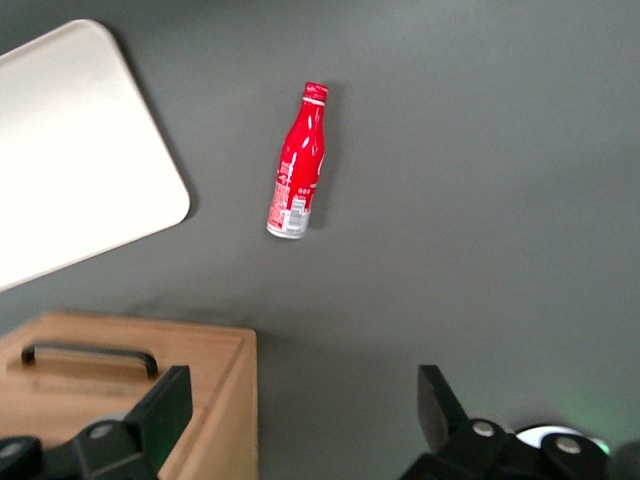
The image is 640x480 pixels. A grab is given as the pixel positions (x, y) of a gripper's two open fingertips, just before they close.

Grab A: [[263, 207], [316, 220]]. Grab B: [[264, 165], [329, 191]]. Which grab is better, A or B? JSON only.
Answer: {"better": "B", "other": "off_balance"}

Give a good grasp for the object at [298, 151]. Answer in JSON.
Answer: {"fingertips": [[273, 155], [329, 169]]}

